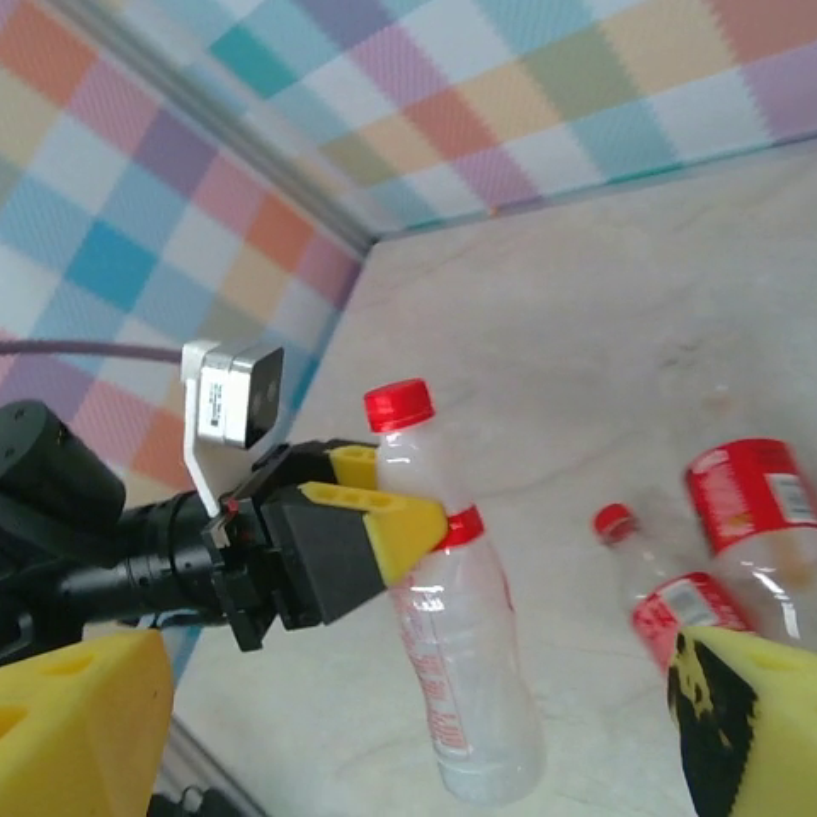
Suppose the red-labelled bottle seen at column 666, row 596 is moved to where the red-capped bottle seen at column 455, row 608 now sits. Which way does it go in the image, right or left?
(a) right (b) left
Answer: b
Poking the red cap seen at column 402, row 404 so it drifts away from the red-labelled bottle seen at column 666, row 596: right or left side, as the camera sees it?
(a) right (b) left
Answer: a
